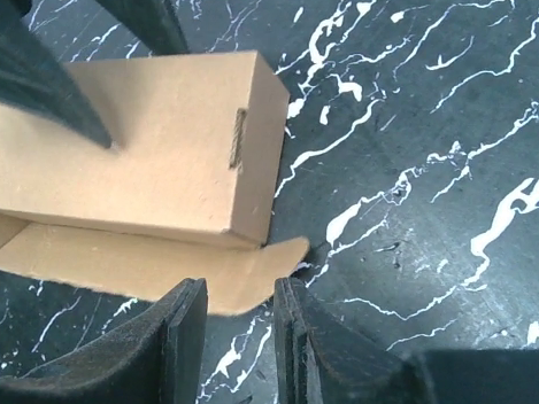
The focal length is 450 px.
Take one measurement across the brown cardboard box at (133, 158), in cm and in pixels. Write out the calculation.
Real span ≈ 13.6 cm
Opposite edges: (127, 60), (142, 298)
Span in the image = √((142 − 127)² + (298 − 60)²) = 238 px
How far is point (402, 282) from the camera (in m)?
0.232
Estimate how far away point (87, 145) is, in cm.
24.8
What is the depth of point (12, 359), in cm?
31.3
